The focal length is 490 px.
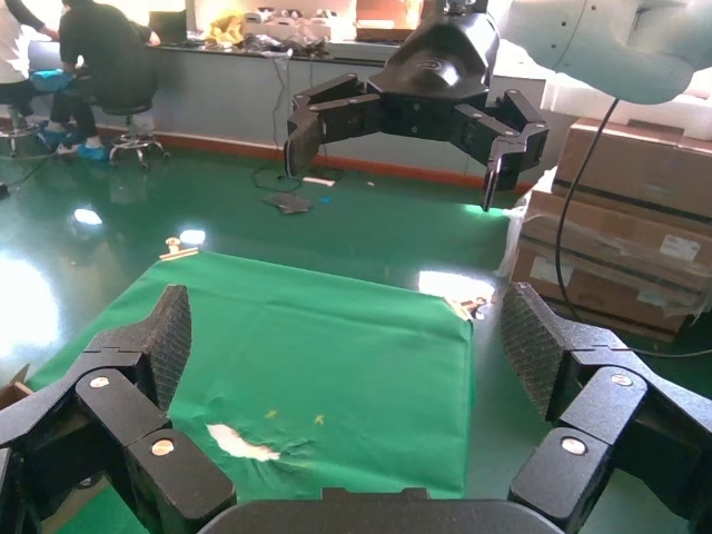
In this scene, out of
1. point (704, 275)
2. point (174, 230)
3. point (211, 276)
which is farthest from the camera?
point (174, 230)

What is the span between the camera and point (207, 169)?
10.614 feet

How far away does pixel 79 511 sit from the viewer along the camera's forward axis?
48.7 centimetres

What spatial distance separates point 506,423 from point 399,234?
4.072 feet

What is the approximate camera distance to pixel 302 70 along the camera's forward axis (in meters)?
3.151

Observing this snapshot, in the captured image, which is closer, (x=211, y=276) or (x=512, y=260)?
(x=211, y=276)

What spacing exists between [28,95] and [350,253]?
2.769 meters

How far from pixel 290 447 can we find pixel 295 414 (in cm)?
5.2

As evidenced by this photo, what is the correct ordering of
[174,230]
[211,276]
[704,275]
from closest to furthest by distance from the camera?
[211,276]
[704,275]
[174,230]

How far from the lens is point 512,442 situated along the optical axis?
1535 mm

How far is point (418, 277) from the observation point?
2.258 m

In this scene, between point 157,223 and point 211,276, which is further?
point 157,223

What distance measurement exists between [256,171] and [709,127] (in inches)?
95.41

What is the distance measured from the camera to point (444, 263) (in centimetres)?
237.5

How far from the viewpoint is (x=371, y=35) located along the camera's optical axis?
308.5 centimetres

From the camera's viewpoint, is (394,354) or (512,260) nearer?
(394,354)

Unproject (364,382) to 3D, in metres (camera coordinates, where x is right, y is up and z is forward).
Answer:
(0.010, -0.163, 0.685)

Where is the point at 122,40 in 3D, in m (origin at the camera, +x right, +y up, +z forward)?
(-1.425, 1.386, 2.851)

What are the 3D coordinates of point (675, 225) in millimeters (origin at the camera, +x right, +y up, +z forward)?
(1063, 138, 1697)

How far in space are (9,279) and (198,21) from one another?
7.264ft

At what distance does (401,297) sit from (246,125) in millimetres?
2922

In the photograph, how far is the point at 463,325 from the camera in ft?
2.685

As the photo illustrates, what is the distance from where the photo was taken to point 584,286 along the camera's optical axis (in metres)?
1.933
